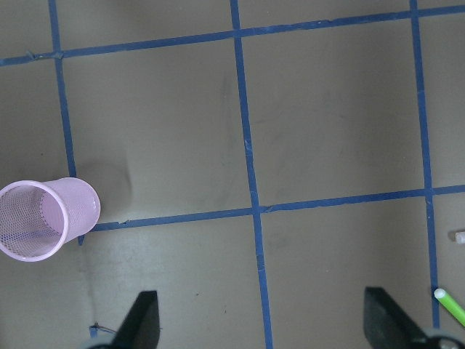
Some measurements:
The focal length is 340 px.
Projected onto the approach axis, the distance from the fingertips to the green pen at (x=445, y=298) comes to 28.5 centimeters.
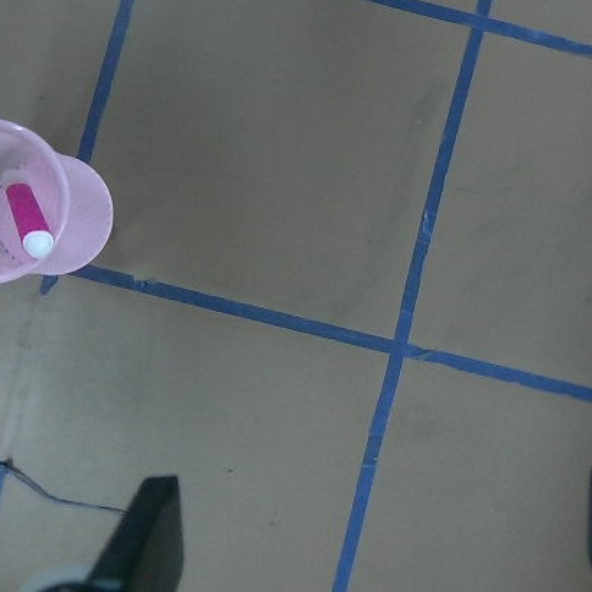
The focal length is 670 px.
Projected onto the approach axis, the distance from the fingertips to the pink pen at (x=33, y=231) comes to 19.9 centimeters.
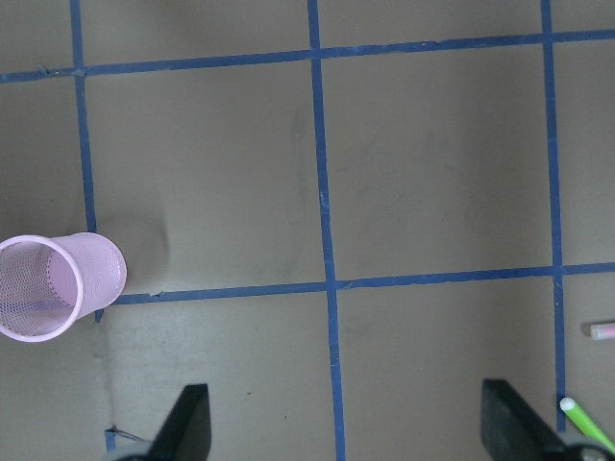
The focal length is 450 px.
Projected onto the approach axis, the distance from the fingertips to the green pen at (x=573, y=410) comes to 28.7 centimeters.
